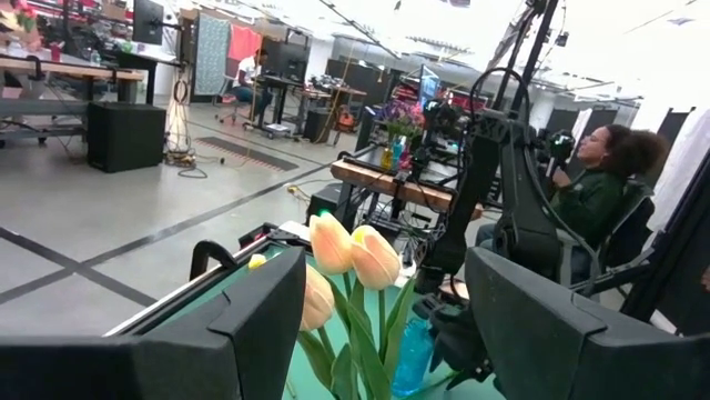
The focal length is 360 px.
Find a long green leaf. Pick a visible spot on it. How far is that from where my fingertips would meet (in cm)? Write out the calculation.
Where the fingertips would meet: pixel (390, 266), depth ≈ 11.0 cm
Long green leaf: pixel (397, 315), depth ≈ 27.8 cm
Ahead = object depth - fingertip depth = 27.8 - 11.0 = 16.8 cm
Right of the fingertips ≈ 2.1 cm
Down from the fingertips ≈ 6.8 cm
Distance = sqrt(ahead^2 + right^2 + down^2) = sqrt(16.8^2 + 2.1^2 + 6.8^2) = 18.2 cm
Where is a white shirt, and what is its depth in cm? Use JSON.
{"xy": [247, 66], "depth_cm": 553.7}
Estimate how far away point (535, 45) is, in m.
1.607
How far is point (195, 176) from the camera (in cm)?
358.2
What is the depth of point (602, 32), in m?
4.370
